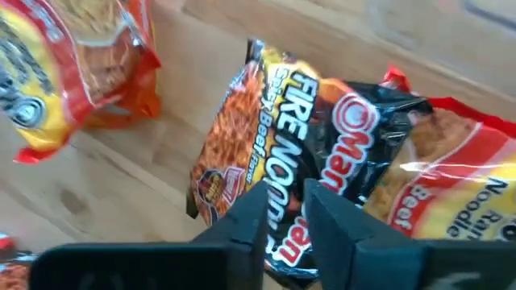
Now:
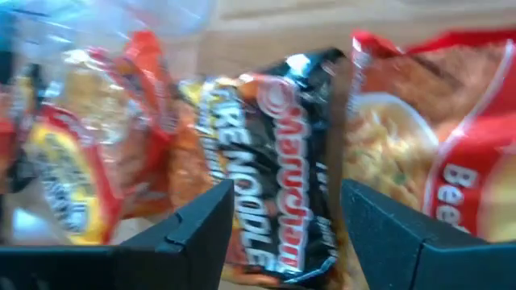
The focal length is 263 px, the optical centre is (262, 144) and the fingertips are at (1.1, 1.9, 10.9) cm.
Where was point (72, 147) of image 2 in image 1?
[31, 34]
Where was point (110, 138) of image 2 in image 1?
[90, 42]
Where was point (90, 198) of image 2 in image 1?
[49, 96]
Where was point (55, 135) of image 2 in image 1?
[4, 14]
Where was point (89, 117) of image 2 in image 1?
[63, 10]
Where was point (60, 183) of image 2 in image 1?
[5, 69]
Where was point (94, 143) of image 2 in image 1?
[66, 40]
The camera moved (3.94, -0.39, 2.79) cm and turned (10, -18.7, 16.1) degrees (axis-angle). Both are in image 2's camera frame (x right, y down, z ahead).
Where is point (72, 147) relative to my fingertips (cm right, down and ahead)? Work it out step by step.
Match in image 1: (31, 34)
Lens distortion: small
Corrected for the turn = (31, 34) rotated by (-10, 18.7, -16.1) degrees = (146, 142)
Parallax in x = 146 - 72 = 74 px
Pixels from centre = 146 - 262 = -116 px
Depth = (focal length * move right - pixels from centre * move ahead) / parallax = (263 * 3.94 - (-116) * 2.79) / 74 = (1036.22 - (-323.64)) / 74 = 1359.86 / 74 = 18.4 cm
Right of the camera ≈ -13.5 cm
Down from the camera ≈ 0.2 cm
Offset = (right, down, depth) - fingertips = (-13.5, 0.2, 18.4) - (1.1, 1.9, 10.9) = (-14.6, -1.7, 7.5) cm
Between the fingers? no
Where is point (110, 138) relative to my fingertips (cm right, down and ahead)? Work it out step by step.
Match in image 1: (90, 42)
Lens distortion: small
Corrected for the turn = (90, 42) rotated by (-10, 18.7, -16.1) degrees = (186, 133)
Parallax in x = 186 - 110 = 76 px
Pixels from centre = 186 - 262 = -76 px
Depth = (focal length * move right - pixels from centre * move ahead) / parallax = (263 * 3.94 - (-76) * 2.79) / 76 = (1036.22 - (-212.04)) / 76 = 1248.26 / 76 = 16.4 cm
Right of the camera = (x - centre x) * depth / focal length = (110 - 262) * 16.4 / 263 = -9.5 cm
Down from the camera = (y - centre y) * depth / focal length = (138 - 144) * 16.4 / 263 = -0.4 cm
Offset = (right, down, depth) - fingertips = (-9.5, -0.4, 16.4) - (1.1, 1.9, 10.9) = (-10.6, -2.3, 5.5) cm
Between the fingers? no
